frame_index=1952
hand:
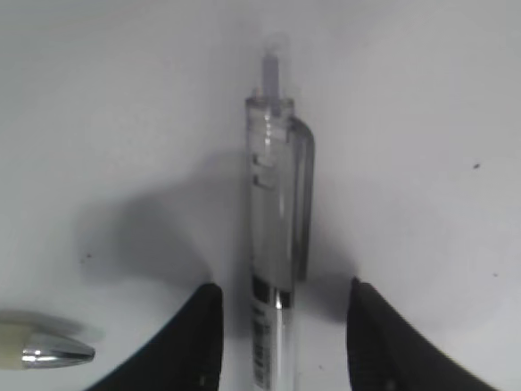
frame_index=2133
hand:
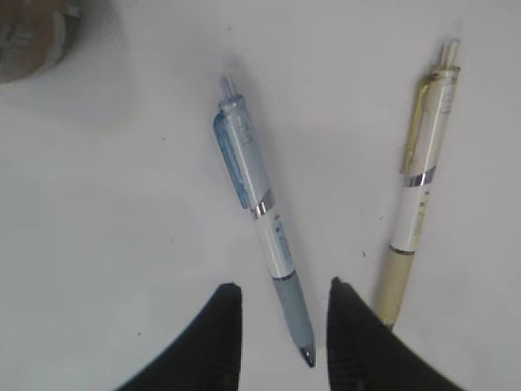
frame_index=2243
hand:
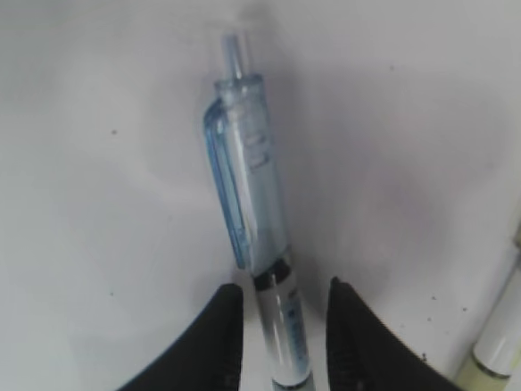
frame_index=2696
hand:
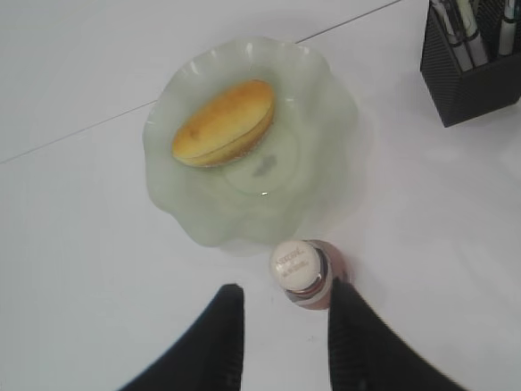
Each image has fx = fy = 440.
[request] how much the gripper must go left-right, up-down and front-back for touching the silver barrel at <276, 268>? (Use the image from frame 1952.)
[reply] Left: 0.3 centimetres, up: 1.8 centimetres and back: 0.7 centimetres
